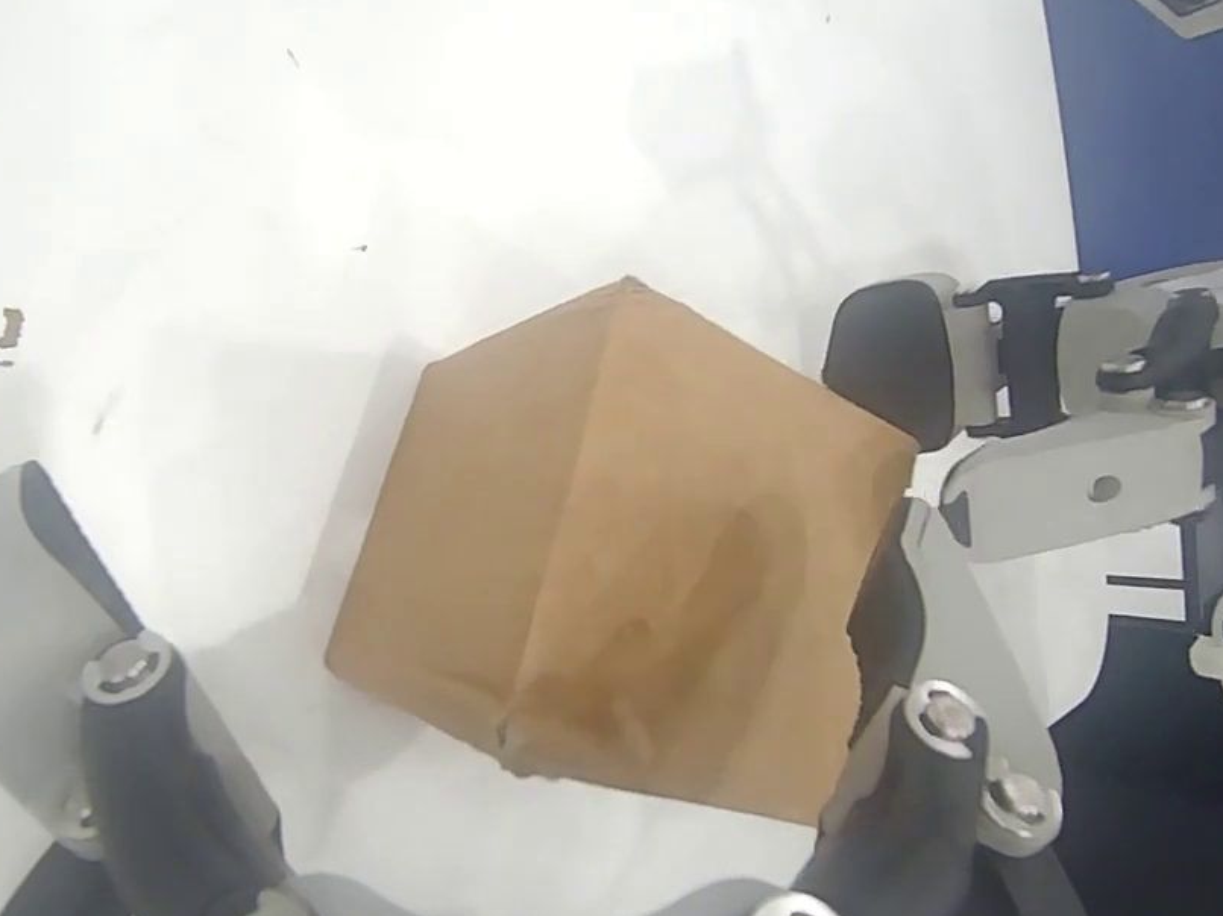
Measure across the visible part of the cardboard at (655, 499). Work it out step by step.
Real size ≈ 7.4 cm
Opposite edges: (561, 775), (715, 326)
Size in the image = sqrt((715 - 561)^2 + (775 - 326)^2) = 475 px
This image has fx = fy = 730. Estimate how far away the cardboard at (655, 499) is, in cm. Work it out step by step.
Depth = focal length * real size / size in the image = 730 * 7.4 / 475 = 11.4 cm
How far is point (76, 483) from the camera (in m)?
0.143
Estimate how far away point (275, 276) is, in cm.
16.7
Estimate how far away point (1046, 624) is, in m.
0.376
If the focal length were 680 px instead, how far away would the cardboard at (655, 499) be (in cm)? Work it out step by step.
Depth = focal length * real size / size in the image = 680 * 7.4 / 475 = 10.6 cm
